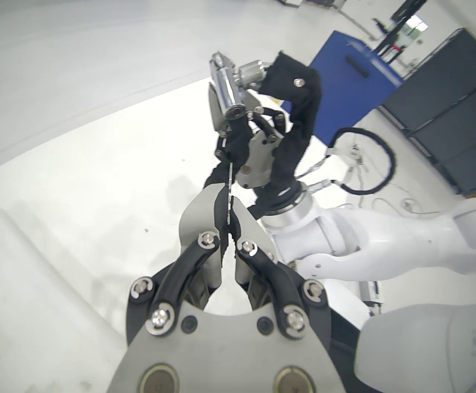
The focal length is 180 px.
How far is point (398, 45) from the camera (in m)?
3.00
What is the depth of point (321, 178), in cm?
55.1
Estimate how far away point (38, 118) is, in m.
0.92
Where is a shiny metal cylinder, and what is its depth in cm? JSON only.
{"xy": [230, 101], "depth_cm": 13.2}
